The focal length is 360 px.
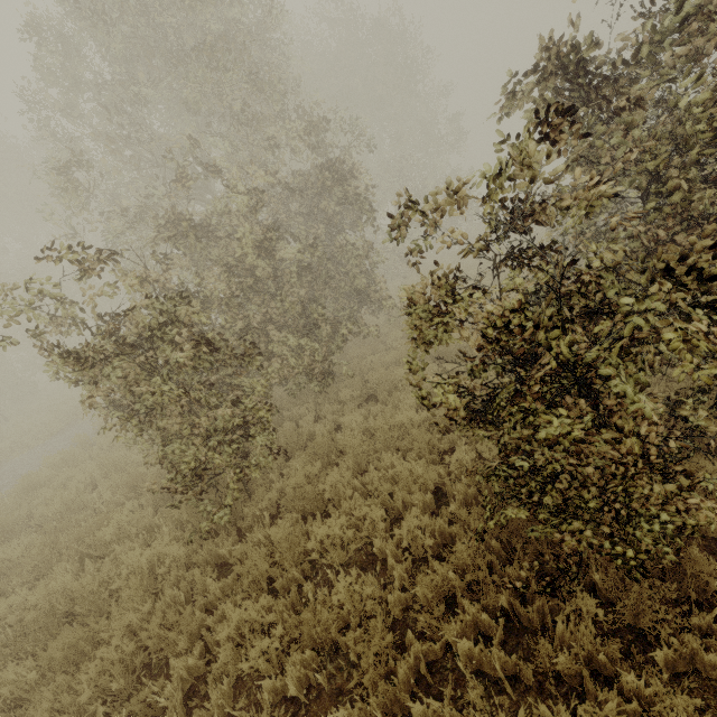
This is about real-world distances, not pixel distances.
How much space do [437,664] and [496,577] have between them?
98 centimetres

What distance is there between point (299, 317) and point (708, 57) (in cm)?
699

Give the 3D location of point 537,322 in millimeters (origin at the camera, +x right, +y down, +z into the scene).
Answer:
(770, -157, 1545)

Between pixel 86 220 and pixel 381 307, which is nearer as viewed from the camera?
pixel 86 220

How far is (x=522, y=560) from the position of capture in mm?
3787

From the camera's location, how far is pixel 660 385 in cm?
579

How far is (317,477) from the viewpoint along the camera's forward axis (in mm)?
5973

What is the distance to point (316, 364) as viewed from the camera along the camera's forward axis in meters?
8.25

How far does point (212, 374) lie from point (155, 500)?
10.9 feet

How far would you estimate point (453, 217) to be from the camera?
80.5 ft

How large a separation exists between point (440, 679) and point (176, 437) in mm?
4337

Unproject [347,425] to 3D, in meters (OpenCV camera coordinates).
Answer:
(-0.21, 1.34, 7.19)

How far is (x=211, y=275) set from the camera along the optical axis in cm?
666

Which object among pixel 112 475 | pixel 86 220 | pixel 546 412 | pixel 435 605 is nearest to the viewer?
pixel 546 412

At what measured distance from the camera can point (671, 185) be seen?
3.12 metres

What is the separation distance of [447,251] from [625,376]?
89.8 ft

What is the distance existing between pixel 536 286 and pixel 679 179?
165 centimetres

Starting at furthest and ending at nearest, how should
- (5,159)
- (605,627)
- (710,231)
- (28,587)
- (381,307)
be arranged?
(5,159), (381,307), (28,587), (605,627), (710,231)

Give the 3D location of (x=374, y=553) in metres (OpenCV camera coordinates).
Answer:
(0.21, 2.56, 4.70)

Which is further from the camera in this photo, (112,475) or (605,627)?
(112,475)

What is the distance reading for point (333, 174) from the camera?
8586 millimetres

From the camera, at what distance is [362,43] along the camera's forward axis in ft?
63.3

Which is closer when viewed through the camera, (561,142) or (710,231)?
(710,231)
